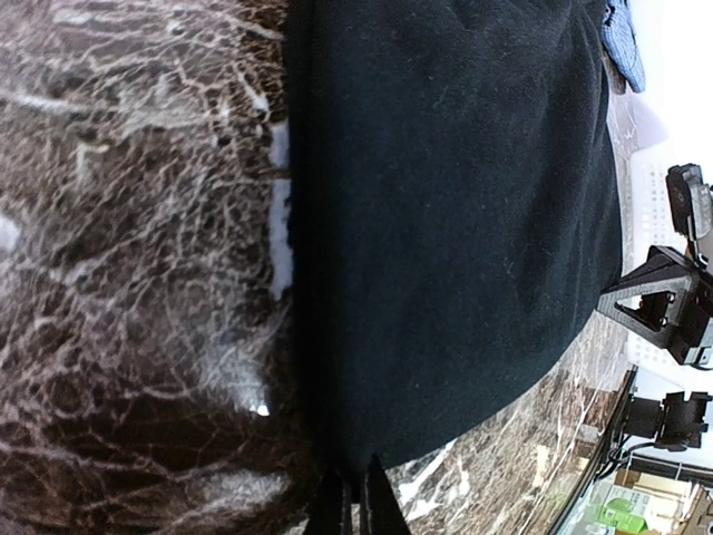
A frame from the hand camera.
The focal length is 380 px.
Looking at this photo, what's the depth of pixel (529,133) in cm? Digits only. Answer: 15.3
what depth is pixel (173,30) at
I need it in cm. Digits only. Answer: 6.0
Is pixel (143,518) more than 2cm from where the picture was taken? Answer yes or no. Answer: Yes.
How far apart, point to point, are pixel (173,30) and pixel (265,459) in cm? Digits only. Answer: 9.5
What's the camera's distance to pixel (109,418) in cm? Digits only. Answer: 5.8
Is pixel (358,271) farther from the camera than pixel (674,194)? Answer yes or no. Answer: No.
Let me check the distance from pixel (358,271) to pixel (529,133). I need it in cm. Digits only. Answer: 11.9
